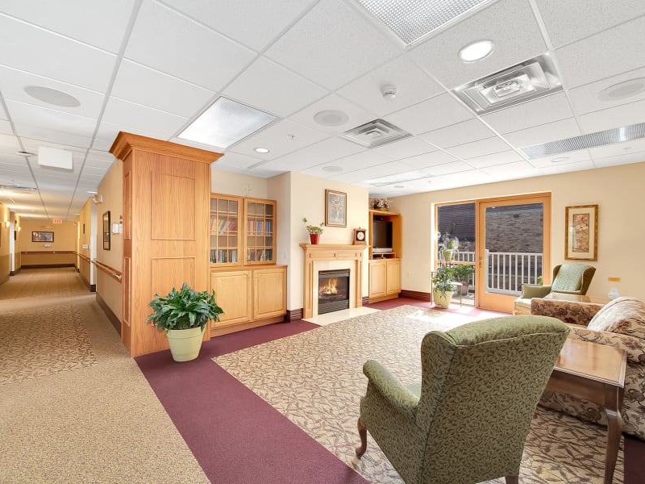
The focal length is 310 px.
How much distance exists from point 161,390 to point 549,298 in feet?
14.4

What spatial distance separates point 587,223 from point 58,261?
2071 centimetres

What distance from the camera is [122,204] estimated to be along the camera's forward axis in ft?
13.4

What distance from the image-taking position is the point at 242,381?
120 inches

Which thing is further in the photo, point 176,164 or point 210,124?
point 176,164

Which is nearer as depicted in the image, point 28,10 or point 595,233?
point 28,10

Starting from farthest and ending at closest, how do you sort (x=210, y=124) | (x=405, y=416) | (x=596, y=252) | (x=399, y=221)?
(x=399, y=221) → (x=596, y=252) → (x=210, y=124) → (x=405, y=416)

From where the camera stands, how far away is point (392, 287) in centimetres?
747

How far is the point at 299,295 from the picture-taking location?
5505 millimetres

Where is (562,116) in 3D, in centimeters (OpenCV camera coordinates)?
(235, -122, 293)

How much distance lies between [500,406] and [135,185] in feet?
13.1

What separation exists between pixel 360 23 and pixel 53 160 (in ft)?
14.3

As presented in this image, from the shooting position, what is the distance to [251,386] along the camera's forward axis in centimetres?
293

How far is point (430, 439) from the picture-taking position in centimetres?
127

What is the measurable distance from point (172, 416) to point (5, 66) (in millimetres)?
2845

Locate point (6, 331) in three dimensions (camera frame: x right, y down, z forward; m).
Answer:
(-4.65, 1.33, 4.60)

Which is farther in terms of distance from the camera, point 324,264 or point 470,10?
point 324,264

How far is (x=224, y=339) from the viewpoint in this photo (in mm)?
4466

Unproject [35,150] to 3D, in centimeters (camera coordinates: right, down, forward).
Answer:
(-381, -122, 415)

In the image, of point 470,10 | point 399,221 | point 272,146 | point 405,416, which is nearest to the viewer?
point 405,416

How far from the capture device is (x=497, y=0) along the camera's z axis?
157 centimetres

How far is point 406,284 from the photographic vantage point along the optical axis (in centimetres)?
759

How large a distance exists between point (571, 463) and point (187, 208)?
172 inches
